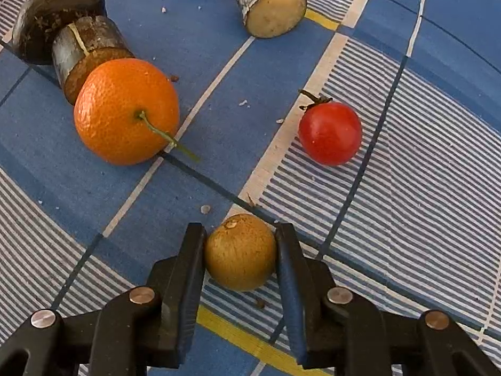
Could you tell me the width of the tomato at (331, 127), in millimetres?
26 millimetres
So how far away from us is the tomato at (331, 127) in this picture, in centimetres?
12 centimetres
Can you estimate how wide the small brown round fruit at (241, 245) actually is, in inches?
1 inch
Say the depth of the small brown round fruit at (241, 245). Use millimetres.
105 millimetres
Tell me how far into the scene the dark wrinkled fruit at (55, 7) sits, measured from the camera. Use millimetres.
120 millimetres
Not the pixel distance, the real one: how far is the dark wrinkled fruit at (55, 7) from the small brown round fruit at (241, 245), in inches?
5 inches
